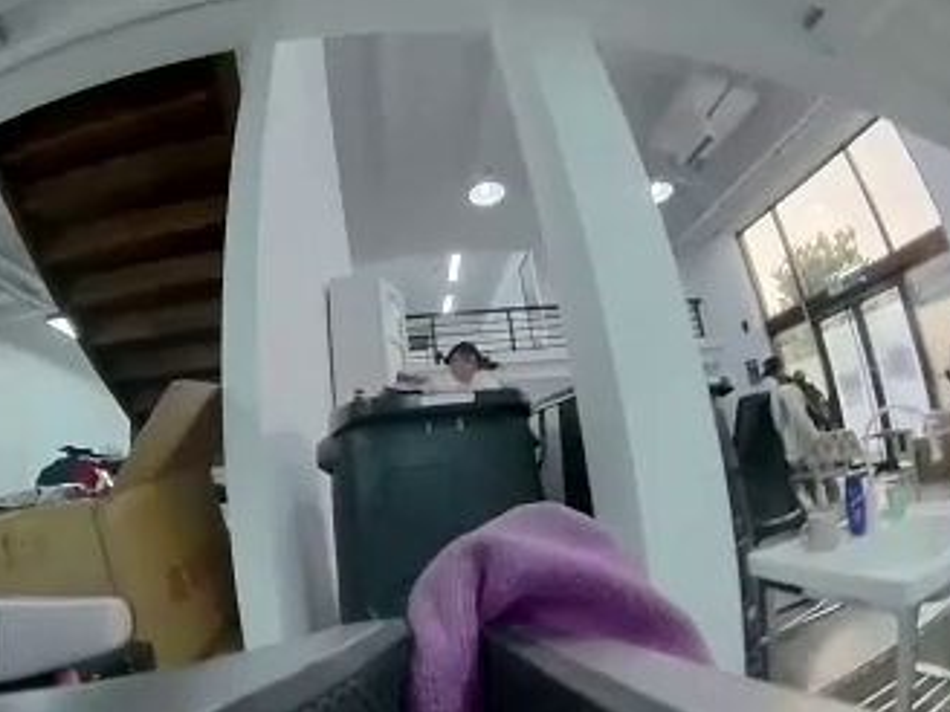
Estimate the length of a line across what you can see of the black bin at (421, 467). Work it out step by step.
Physical span ≈ 52.2 cm
Edge pixels: (334, 514), (540, 483)
Span in the image = √((540 − 334)² + (514 − 483)²) = 208 px
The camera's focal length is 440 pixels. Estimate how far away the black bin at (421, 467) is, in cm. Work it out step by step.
Distance from the camera = focal length × physical span / span in the image = 440 × 52.2 / 208 = 110.4 cm
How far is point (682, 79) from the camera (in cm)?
369.6
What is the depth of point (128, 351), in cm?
230.2
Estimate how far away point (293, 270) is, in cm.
143.3
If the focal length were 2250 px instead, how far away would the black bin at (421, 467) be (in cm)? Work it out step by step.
Distance from the camera = focal length × physical span / span in the image = 2250 × 52.2 / 208 = 564.7 cm
